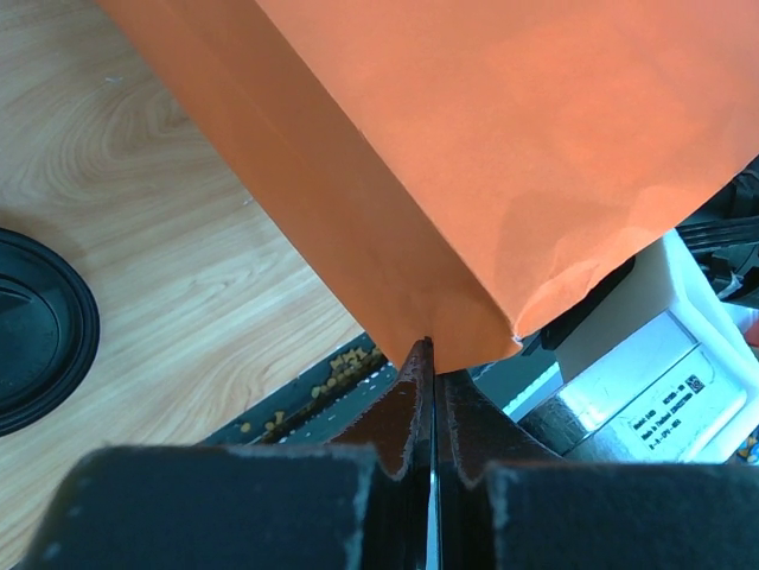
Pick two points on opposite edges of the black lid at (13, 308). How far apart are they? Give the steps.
Actual size ≈ 8.8 cm
Edge pixels: (13, 232), (13, 430)
Apparent size = 430 - 232 = 198 px
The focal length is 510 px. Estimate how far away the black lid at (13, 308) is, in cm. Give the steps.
Distance = focal length * actual size / apparent size = 510 * 8.8 / 198 = 22.7 cm
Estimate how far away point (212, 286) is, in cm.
29.9
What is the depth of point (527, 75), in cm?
11.9
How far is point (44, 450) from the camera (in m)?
0.26
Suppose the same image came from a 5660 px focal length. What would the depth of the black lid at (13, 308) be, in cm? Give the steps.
Distance = focal length * actual size / apparent size = 5660 * 8.8 / 198 = 251.6 cm
